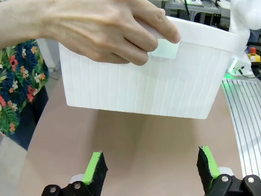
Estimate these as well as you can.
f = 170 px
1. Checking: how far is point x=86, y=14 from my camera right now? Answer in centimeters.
approx. 13.8 cm
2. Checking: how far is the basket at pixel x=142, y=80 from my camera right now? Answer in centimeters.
approx. 26.3 cm
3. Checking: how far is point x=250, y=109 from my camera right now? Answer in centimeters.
approx. 65.0 cm
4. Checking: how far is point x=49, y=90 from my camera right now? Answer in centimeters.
approx. 188.8 cm
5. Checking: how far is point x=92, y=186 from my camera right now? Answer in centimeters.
approx. 9.6 cm
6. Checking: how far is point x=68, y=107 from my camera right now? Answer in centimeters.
approx. 52.9 cm
